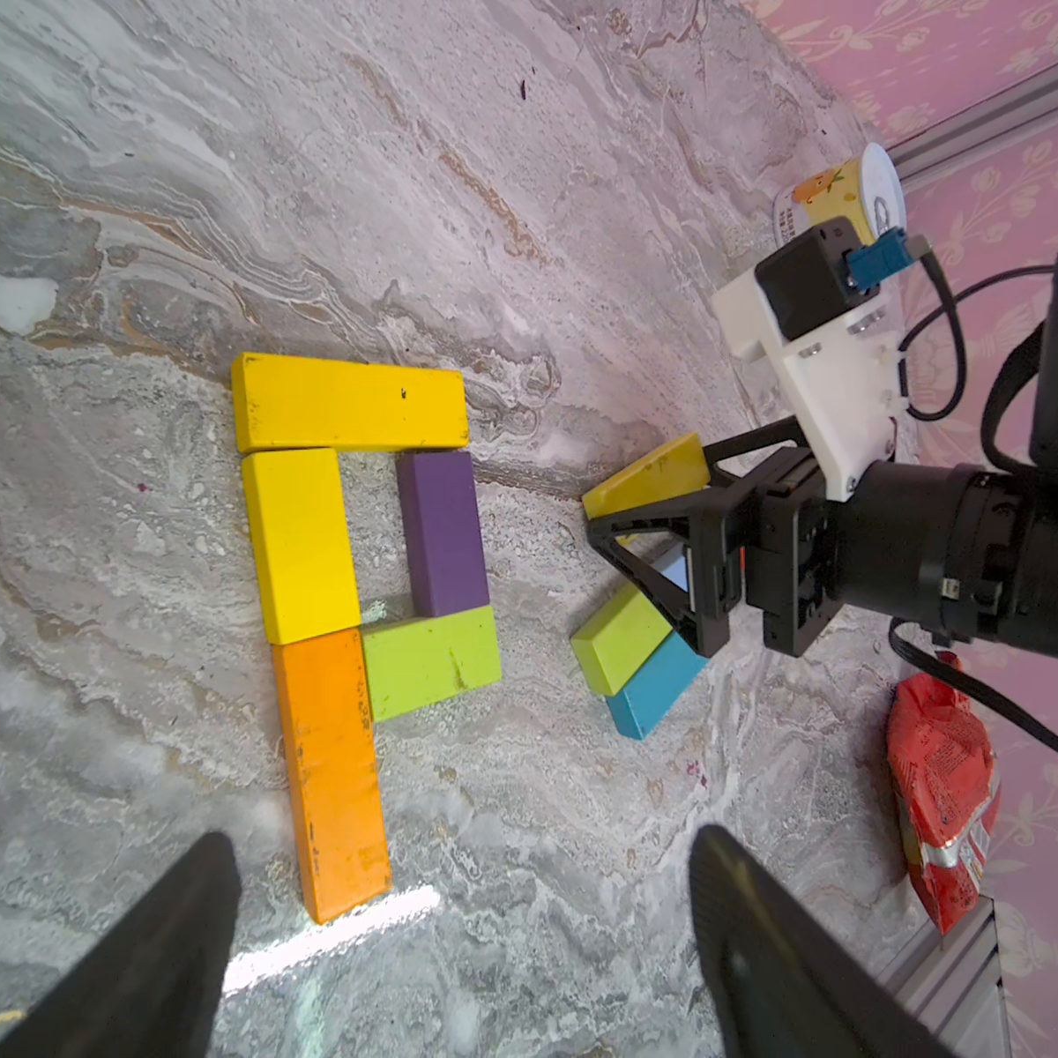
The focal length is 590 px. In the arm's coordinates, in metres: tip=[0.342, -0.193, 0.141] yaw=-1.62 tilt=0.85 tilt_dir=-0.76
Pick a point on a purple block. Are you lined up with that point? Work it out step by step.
Purple block: at (439, 532)
Spot straight below the gripper: (234, 727)
Offset right in the image ≈ 0.071 m
Offset up in the image ≈ 0.065 m
Image right, in the arm's axes = (cos(yaw), sin(yaw)) = (cos(-1.62), sin(-1.62)) = (-0.049, -0.999)
Image up, in the arm's axes = (-sin(yaw), cos(yaw)) = (0.999, -0.049)
Move = offset right · image right + offset up · image up = 0.071 · (-0.049, -0.999) + 0.065 · (0.999, -0.049) = (0.061, -0.074) m
Goal = tip + move = (0.342, -0.193) + (0.061, -0.074) = (0.403, -0.267) m
Distance to move = √(0.061² + (-0.074)²) = 0.096 m
Lined up (within 0.02 m)? 0.096 ≥ 0.02, so no
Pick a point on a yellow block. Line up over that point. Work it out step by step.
Yellow block: at (647, 477)
Spot straight below the gripper: (234, 727)
Offset right in the image ≈ 0.200 m
Offset up in the image ≈ 0.100 m
Image right, in the arm's axes = (cos(yaw), sin(yaw)) = (cos(-1.62), sin(-1.62)) = (-0.049, -0.999)
Image up, in the arm's axes = (-sin(yaw), cos(yaw)) = (0.999, -0.049)
Move = offset right · image right + offset up · image up = 0.200 · (-0.049, -0.999) + 0.100 · (0.999, -0.049) = (0.090, -0.205) m
Goal = tip + move = (0.342, -0.193) + (0.090, -0.205) = (0.432, -0.398) m
Distance to move = √(0.090² + (-0.205)²) = 0.224 m
Lined up already (within 0.02 m)? 0.224 ≥ 0.02, so no
